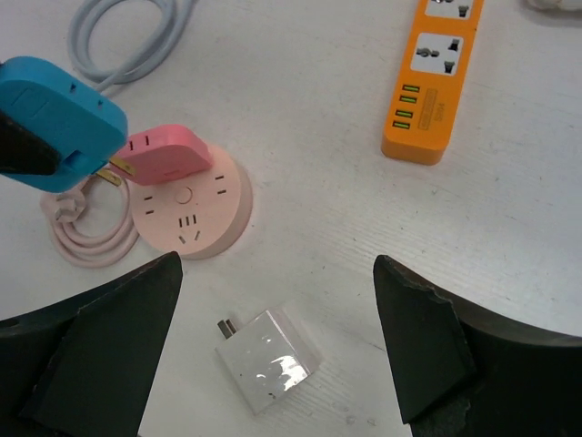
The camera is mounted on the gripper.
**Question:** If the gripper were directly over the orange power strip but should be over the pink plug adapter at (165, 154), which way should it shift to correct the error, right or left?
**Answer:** Left

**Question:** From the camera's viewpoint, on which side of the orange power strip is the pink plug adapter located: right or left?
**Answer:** Left

